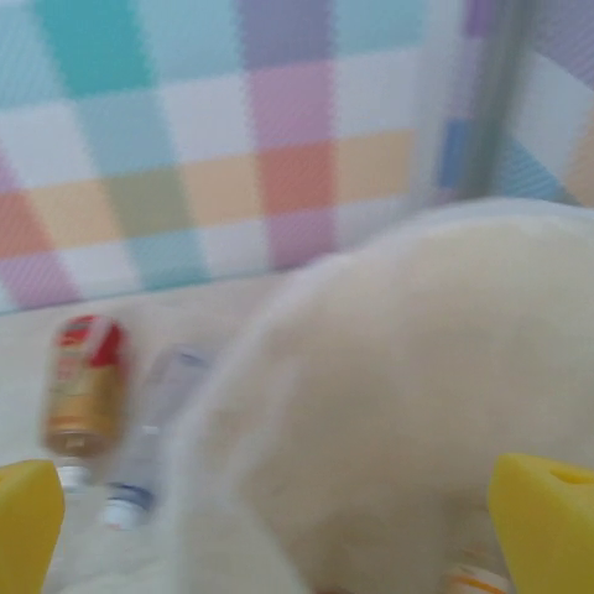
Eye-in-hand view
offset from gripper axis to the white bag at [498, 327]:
10.7 centimeters to the right, then 3.9 centimeters down
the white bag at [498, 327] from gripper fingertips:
17.2 centimeters
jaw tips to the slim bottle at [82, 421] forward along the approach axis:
28.2 centimeters
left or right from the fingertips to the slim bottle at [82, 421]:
left
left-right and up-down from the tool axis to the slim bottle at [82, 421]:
17.1 centimeters to the left, then 22.6 centimeters down
